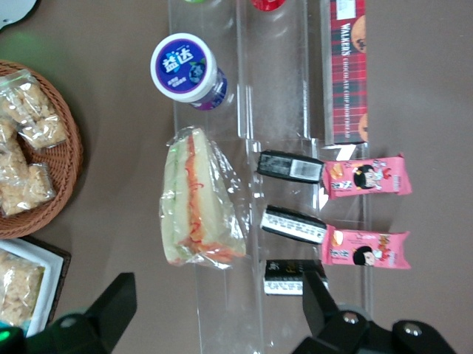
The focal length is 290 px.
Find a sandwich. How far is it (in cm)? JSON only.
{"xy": [198, 200], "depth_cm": 25.1}
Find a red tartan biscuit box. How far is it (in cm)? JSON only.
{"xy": [344, 73], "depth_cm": 33.5}
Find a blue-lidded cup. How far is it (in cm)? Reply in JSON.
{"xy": [185, 70], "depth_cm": 23.6}
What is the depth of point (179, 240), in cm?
23.0
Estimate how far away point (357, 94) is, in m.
0.335
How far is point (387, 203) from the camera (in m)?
0.450
